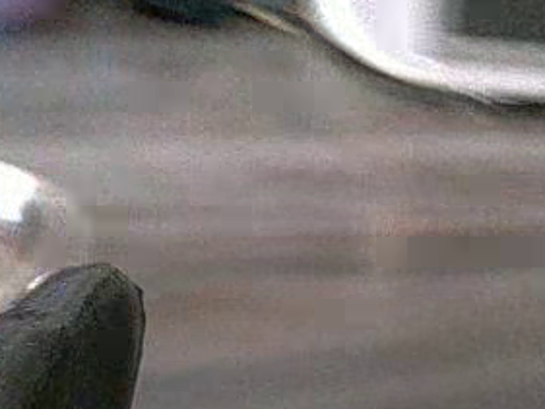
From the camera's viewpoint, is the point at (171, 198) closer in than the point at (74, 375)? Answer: No.
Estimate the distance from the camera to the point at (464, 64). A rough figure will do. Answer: I'd say 21 inches.
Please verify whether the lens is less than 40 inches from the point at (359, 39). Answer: Yes.
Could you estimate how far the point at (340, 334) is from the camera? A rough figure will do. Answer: About 11 inches.
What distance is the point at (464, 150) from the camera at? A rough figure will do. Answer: It's roughly 18 inches from the lens.
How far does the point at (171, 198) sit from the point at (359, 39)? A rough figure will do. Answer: Around 9 inches, point to point.
